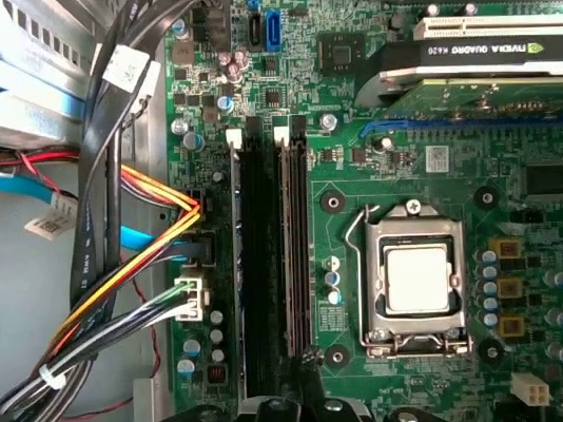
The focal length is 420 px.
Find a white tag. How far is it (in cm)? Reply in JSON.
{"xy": [128, 62], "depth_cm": 13.3}
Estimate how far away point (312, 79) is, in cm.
19.9
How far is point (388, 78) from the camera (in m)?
0.137
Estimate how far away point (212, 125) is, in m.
0.199
